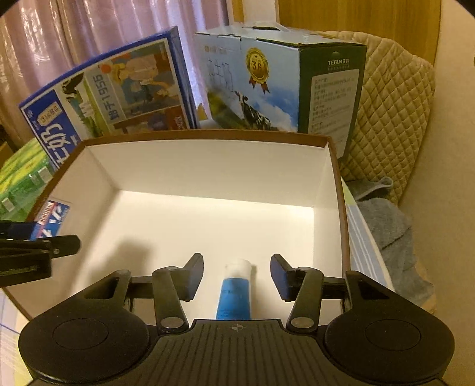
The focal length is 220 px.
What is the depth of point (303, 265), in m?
0.25
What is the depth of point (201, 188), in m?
0.30
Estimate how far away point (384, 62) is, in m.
0.33
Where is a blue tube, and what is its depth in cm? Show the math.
Pixel: (234, 292)
Endpoints: (220, 289), (250, 290)
Apparent span = sqrt((250 - 220)^2 + (290 - 289)^2) = 30 px
Actual span: about 3.0 cm
Depth = focal length * actual span / apparent span = 220 * 3.0 / 30 = 22.0 cm
